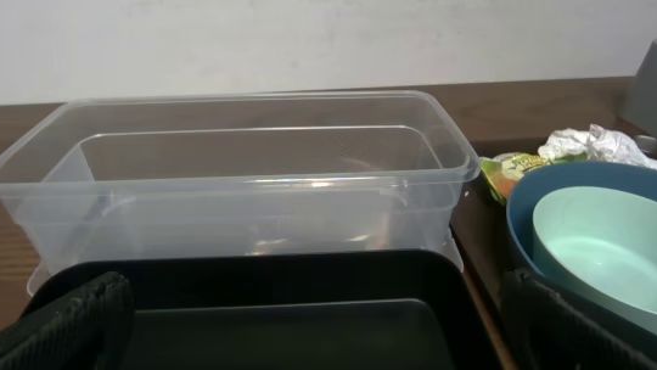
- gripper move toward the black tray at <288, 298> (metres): 0.02 left; 0.14 down; 0.13 forward
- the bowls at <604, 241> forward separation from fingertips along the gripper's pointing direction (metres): 0.17
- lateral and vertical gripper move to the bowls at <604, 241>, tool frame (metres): 0.23 right; 0.13 down
